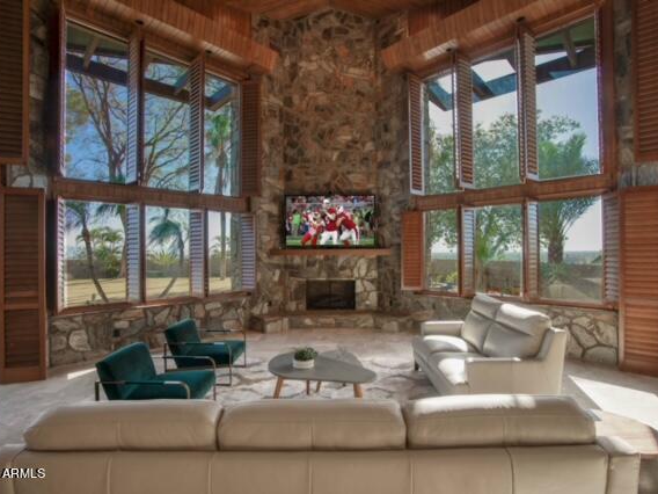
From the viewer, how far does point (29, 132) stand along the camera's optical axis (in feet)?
14.4

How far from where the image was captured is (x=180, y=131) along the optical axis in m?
6.08

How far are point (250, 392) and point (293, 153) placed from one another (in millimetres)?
4700

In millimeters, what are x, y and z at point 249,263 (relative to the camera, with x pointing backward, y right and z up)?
(-6722, -1398, -294)

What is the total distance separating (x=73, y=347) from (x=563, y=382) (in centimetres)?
585

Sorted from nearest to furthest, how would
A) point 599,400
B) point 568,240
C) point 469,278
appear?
point 599,400
point 568,240
point 469,278

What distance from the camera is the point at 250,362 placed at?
484 centimetres

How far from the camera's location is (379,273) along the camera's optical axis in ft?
23.8

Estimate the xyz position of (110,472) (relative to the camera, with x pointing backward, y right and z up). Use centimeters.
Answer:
(-125, -71, -74)

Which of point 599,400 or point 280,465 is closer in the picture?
point 280,465

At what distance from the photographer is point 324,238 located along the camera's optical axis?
6.94 meters

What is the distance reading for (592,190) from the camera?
15.7 ft

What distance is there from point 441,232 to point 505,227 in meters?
1.06

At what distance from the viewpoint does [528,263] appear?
5300 millimetres

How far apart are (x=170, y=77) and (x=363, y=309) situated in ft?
16.8

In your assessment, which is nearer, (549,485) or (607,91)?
(549,485)

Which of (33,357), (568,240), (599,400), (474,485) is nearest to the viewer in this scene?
(474,485)

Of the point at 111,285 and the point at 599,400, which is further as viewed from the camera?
the point at 111,285

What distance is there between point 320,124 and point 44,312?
206 inches

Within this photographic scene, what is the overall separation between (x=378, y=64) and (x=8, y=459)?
7588mm

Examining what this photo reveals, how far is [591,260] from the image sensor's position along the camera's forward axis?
4904mm

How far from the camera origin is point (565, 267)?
16.8ft

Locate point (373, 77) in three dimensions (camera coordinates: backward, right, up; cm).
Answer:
(-729, 86, 327)
